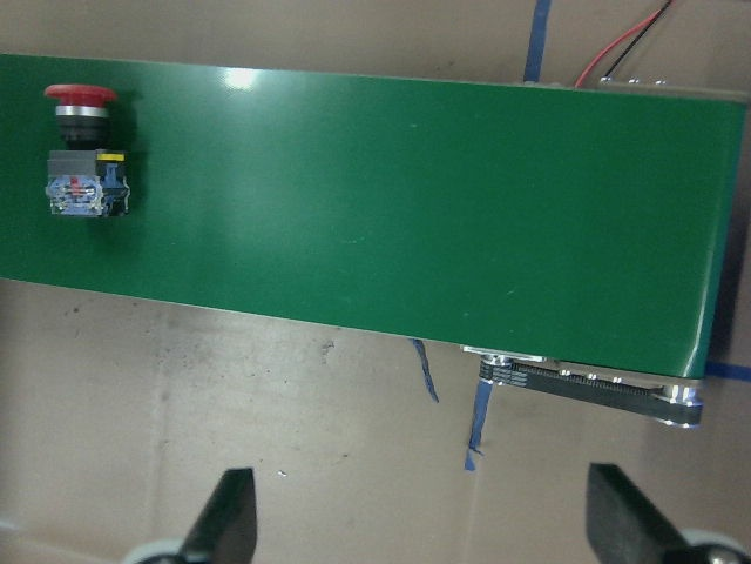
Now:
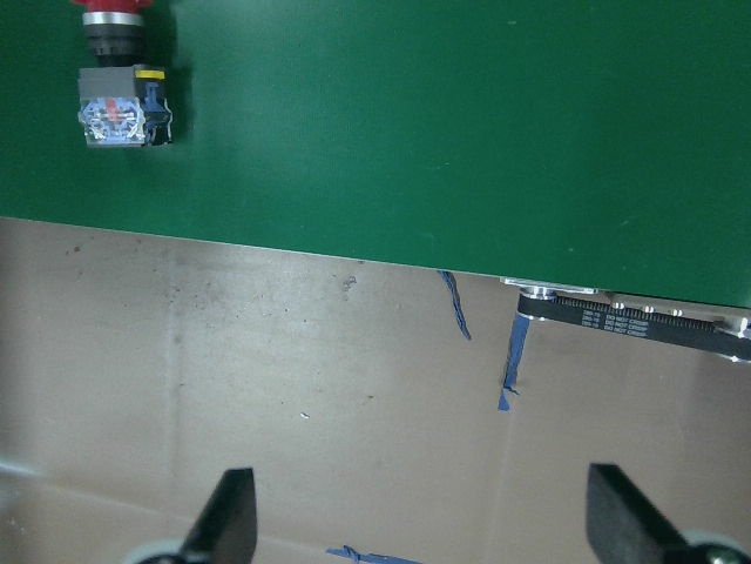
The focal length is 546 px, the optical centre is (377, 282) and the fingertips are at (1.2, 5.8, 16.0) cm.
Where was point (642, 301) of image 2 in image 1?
[586, 369]
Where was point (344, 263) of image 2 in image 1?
[323, 329]
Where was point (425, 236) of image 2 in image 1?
[398, 307]
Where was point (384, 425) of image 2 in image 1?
[357, 483]
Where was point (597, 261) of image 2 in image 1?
[550, 332]
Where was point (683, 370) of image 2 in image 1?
[631, 434]
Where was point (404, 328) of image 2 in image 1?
[377, 390]
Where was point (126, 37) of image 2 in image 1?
[91, 126]
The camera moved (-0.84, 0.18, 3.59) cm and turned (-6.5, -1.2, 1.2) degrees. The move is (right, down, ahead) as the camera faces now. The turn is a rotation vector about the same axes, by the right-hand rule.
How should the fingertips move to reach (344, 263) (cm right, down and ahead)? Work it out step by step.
Same point in image 1: (323, 329)
Lens distortion: small
Without the rotation = (323, 329) rotated by (6.5, 1.2, -1.2) degrees = (335, 268)
Parallax in x = 335 − 344 = -9 px, too small to triangulate
Depth by eye ≈ 37.5 cm
Right of the camera = (x − centre x) × depth / focal length = (344 − 377) × 37.5 / 546 = -2.3 cm
Down from the camera = (y − centre y) × depth / focal length = (263 − 282) × 37.5 / 546 = -1.3 cm
Offset = (right, down, depth) − fingertips = (-2.3, -1.3, 37.5) − (1.2, 5.8, 16.0) = (-3.5, -7.1, 21.5) cm
Between the fingers? no
